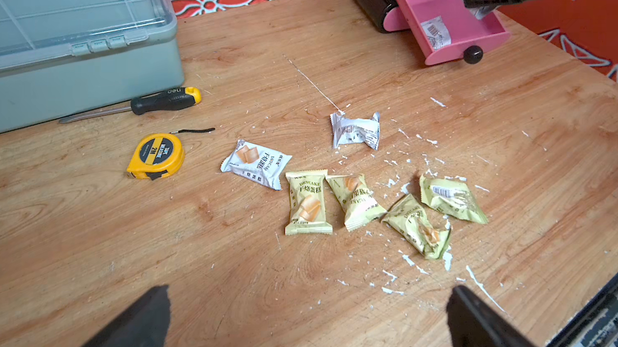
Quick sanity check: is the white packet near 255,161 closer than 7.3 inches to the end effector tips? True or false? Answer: False
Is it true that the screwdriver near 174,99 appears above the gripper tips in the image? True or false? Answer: True.
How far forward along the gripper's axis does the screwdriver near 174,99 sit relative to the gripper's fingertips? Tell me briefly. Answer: Approximately 13.2 inches.
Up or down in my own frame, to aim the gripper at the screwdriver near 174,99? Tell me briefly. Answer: It's down in the gripper's frame.
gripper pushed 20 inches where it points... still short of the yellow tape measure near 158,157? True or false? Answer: False
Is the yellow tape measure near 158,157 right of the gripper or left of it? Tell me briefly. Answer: Left, I think.
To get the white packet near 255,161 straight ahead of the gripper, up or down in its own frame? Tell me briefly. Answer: Move down.
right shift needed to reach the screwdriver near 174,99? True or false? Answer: False
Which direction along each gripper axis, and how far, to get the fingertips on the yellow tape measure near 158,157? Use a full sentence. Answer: It's 7.3 inches to the left, 3.6 inches down and 9.7 inches forward in the gripper's frame.
